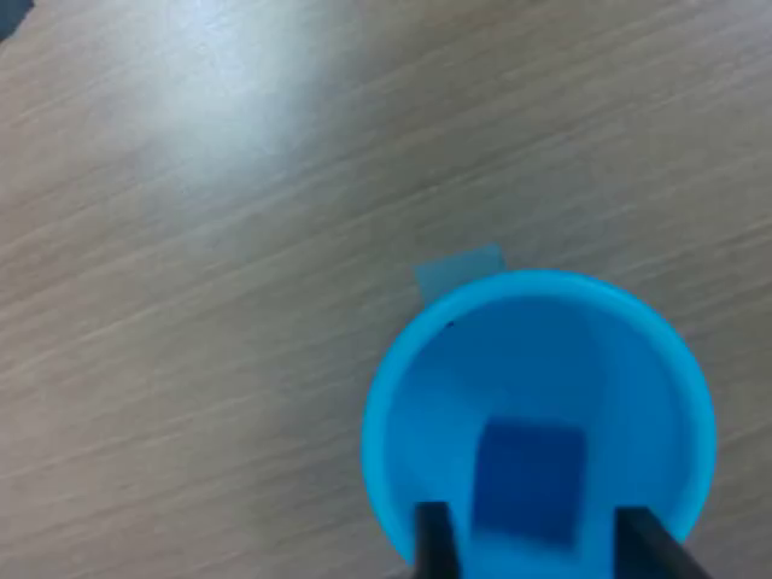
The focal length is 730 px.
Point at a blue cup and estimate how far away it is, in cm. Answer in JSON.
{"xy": [561, 349], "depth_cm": 27.4}
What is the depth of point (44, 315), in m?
0.284
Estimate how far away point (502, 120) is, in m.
0.272
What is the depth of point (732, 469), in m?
0.284
